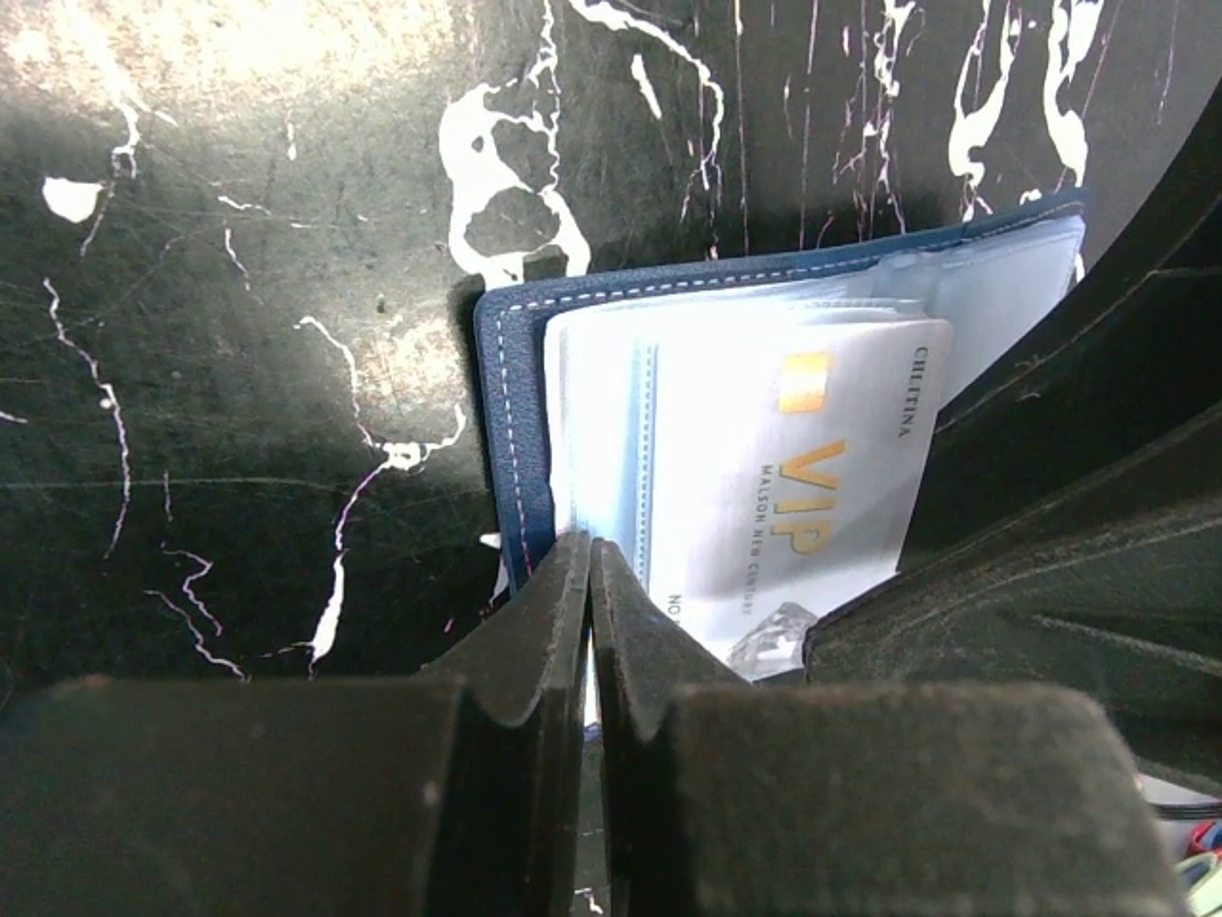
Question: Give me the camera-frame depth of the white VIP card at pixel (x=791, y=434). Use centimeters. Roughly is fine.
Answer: 14 cm

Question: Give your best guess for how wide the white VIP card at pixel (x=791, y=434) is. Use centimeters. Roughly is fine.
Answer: 5 cm

